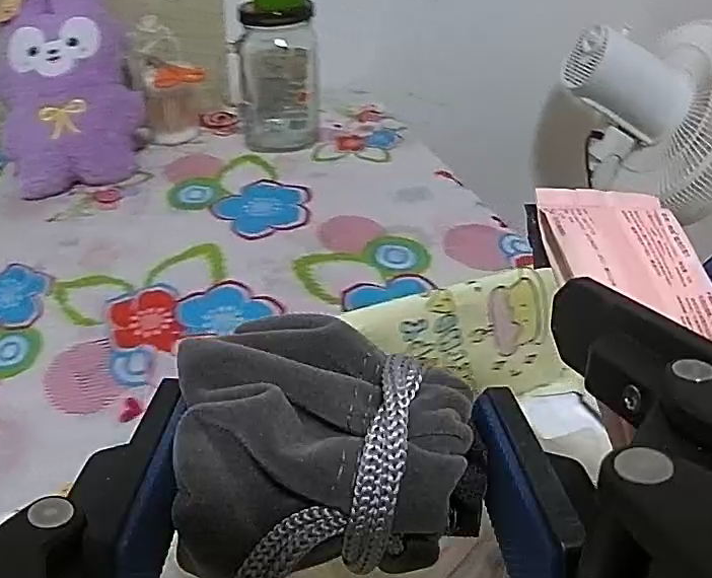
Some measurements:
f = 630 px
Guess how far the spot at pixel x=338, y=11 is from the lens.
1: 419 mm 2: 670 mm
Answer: 2
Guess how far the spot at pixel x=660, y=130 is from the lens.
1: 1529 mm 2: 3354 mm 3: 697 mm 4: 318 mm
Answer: 3
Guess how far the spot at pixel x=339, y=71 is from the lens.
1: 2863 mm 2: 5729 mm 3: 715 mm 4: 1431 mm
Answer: 3
